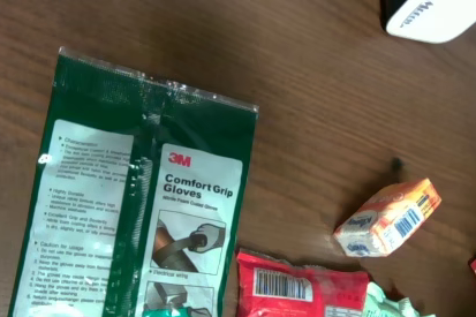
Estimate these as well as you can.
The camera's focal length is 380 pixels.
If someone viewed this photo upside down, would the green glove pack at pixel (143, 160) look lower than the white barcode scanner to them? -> no
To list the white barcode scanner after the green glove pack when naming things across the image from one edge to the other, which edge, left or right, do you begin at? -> left
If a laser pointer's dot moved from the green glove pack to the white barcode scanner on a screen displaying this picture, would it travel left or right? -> right
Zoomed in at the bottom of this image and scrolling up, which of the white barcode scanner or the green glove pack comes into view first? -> the green glove pack
